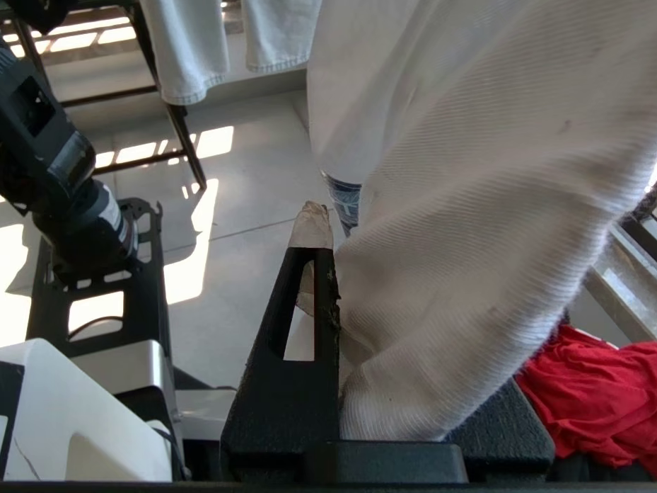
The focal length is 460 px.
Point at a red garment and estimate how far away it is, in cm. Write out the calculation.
Location: (620, 390)
Opposite edges: (599, 463), (628, 344)
Size in pixels = √((628 - 599)² + (463 - 344)²) = 122 px
Physical size ≈ 16.2 cm
Distance from the camera = focal length · physical size / size in pixels = 460 · 16.2 / 122 = 61.1 cm
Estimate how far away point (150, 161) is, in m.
1.32
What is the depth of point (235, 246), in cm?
114.4
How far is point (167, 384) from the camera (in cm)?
48.8
